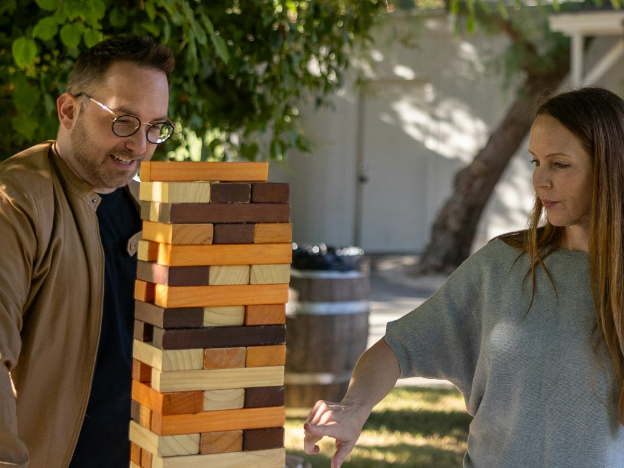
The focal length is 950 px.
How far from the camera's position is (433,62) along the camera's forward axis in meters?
13.8

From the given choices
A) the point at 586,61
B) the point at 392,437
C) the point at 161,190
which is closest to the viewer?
the point at 161,190

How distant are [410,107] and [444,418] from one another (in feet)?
28.4

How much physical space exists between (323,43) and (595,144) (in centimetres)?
196

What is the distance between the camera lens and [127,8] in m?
2.86

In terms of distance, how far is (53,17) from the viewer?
8.01 feet

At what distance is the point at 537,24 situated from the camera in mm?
11627

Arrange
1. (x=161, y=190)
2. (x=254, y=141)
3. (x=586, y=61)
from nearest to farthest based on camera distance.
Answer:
(x=161, y=190) < (x=254, y=141) < (x=586, y=61)

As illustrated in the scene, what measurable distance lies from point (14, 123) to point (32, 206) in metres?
0.93

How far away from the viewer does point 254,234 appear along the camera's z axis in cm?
142

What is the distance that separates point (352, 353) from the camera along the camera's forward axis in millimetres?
5336

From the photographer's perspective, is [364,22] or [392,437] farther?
[392,437]

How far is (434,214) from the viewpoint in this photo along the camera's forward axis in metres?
13.8

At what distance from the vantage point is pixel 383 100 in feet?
46.3

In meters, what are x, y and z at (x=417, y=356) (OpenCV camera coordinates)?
(0.20, 0.23, 1.79)

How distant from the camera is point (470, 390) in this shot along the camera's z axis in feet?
5.91

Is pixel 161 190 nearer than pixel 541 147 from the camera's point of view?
Yes

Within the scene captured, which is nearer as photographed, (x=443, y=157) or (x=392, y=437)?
(x=392, y=437)

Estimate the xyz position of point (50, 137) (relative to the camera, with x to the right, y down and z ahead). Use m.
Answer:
(-0.70, -0.26, 2.58)

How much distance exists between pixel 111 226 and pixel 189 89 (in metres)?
1.15

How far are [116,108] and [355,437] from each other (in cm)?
73

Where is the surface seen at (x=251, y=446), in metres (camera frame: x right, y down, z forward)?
(-0.09, 0.31, 1.40)

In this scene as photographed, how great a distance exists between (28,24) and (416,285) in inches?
344
